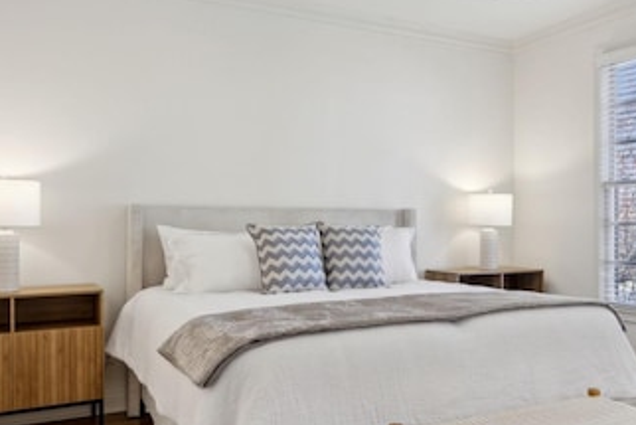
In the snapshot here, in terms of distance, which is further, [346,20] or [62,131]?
[346,20]

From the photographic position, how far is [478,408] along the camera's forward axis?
2192 millimetres

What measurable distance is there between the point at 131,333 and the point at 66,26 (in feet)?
6.06

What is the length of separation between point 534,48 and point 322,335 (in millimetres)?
3850

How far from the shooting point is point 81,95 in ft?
12.0

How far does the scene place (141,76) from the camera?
3.81 meters

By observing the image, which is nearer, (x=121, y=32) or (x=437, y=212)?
(x=121, y=32)

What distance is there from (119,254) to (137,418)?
982mm

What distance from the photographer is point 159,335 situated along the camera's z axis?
2.74 m

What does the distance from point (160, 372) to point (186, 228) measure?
139 centimetres

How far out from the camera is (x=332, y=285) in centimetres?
352

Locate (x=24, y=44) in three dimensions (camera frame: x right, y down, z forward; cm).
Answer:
(-169, -97, 353)

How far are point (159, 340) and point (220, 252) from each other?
81 centimetres

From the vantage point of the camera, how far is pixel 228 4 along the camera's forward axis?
4059 millimetres

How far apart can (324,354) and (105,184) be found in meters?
2.24

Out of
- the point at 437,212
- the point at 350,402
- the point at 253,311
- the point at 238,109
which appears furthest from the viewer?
the point at 437,212

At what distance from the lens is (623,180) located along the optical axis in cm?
425

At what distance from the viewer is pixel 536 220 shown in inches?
195

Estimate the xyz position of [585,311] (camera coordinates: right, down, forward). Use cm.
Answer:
(119, 44, 265)

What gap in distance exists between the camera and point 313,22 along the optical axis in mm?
4344

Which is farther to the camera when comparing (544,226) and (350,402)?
(544,226)

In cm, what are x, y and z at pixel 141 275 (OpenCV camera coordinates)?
(-107, 38, 367)

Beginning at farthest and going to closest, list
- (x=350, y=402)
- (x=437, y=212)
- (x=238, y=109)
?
(x=437, y=212)
(x=238, y=109)
(x=350, y=402)
